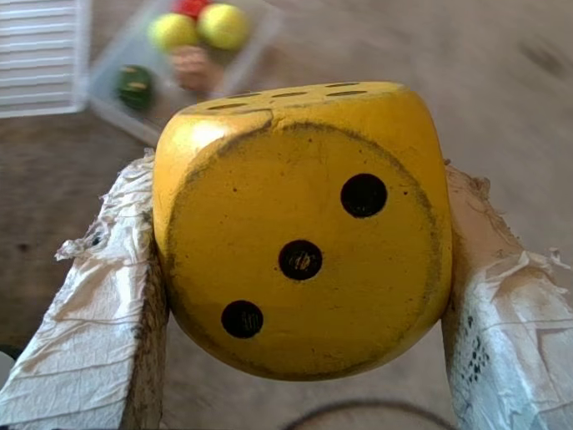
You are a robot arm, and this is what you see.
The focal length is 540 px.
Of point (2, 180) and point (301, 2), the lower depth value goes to point (2, 180).
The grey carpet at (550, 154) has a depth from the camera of 85 cm.
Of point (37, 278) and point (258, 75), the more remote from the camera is point (258, 75).
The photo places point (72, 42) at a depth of 87 cm.
